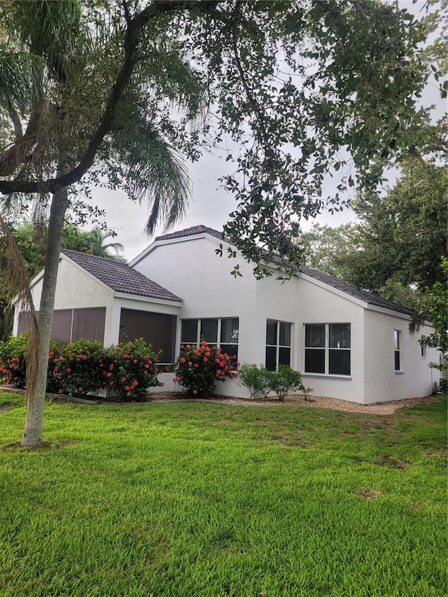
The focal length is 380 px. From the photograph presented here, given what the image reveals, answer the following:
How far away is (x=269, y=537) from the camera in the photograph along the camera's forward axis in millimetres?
3285

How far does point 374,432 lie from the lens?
26.5 feet

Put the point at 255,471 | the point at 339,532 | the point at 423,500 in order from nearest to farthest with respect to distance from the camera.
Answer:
the point at 339,532
the point at 423,500
the point at 255,471

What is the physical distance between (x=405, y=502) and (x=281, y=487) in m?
1.34

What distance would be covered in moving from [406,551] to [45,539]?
293cm

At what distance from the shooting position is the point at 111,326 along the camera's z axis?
12125mm

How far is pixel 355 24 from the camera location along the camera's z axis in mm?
3941

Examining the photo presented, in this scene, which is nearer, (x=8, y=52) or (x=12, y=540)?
(x=12, y=540)

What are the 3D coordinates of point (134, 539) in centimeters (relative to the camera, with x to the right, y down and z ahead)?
(-74, 199, 317)

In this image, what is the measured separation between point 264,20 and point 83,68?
8.70 feet

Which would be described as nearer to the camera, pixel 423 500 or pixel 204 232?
pixel 423 500

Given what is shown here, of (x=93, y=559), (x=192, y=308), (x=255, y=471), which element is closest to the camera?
(x=93, y=559)

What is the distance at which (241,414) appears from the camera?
372 inches

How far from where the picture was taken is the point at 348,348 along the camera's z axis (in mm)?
13234

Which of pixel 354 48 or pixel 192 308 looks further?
pixel 192 308

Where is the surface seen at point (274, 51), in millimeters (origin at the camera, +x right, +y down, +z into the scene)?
(733, -3619, 5633)

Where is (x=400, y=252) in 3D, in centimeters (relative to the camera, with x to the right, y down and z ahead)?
(687, -180, 1495)

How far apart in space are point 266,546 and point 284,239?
3715 mm

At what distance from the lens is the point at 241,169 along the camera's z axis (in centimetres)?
557

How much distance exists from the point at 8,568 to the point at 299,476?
332 centimetres

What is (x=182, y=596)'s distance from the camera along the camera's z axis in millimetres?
2543

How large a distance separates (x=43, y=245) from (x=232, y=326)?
7.71 meters

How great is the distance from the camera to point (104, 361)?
11000mm
